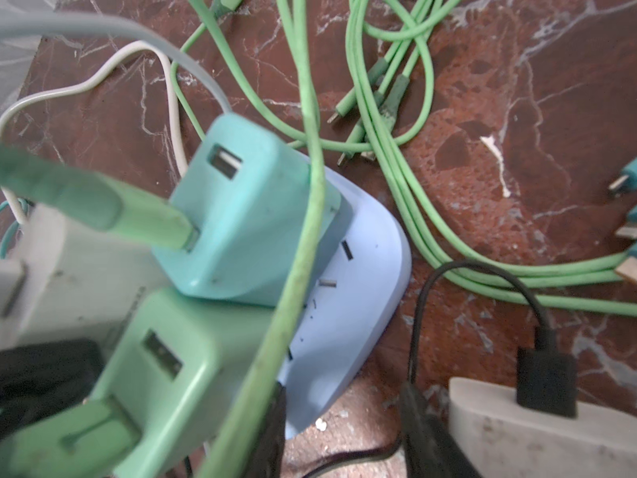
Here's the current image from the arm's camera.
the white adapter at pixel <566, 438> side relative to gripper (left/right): right
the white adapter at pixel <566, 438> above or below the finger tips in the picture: below
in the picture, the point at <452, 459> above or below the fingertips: below
